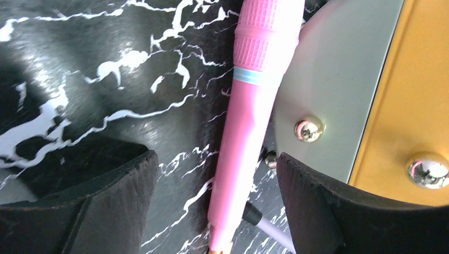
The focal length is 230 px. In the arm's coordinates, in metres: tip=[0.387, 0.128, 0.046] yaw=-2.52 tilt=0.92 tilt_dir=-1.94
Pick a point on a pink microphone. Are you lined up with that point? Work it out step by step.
Pink microphone: pixel (270, 20)
Where the gripper would land, going straight down: (184, 140)
Gap right in the picture ≈ 0.042 m
Gap up in the picture ≈ 0.081 m
Picture right, in the arm's axes = (cos(yaw), sin(yaw)) = (cos(-2.52), sin(-2.52)) = (-0.813, -0.582)
Picture up, in the arm's axes = (-sin(yaw), cos(yaw)) = (0.582, -0.813)
Move = gap right * picture right + gap up * picture up = 0.042 * (-0.813, -0.582) + 0.081 * (0.582, -0.813) = (0.013, -0.090) m
Goal = tip + move = (0.387, 0.128) + (0.013, -0.090) = (0.400, 0.038) m
Distance to move = sqrt(0.013^2 + (-0.090)^2) = 0.091 m
Lined up (within 0.02 m)? 0.091 >= 0.02, so no
